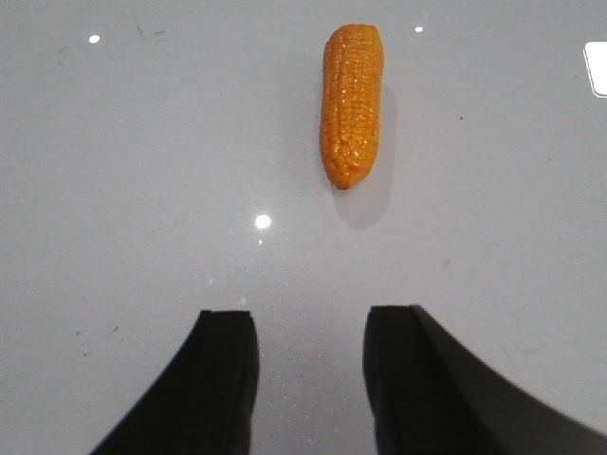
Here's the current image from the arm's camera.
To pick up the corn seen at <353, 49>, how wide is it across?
Roughly 0.038 m.
